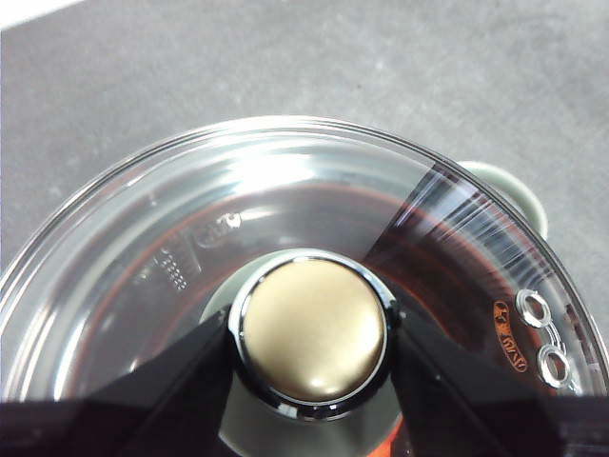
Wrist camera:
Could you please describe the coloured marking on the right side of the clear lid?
It is a small orange-red marking that looks like a logo with lettering.
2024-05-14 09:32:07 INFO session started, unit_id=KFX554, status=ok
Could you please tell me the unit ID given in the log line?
KFX554
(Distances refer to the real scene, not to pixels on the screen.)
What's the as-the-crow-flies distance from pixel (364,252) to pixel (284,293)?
0.102 meters
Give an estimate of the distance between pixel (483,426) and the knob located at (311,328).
0.047 meters
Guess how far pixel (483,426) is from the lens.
0.071 meters
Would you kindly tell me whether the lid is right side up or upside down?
Right side up
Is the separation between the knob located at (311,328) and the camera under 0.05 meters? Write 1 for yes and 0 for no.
0
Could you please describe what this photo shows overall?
A clear, round lid with a tan knob fills much of the view, seen from close above. Dark gripper parts reach in from the bottom edge, and a plain grey surface lies behind. A pale, rounded object is partly visible beyond the lid at the upper right.
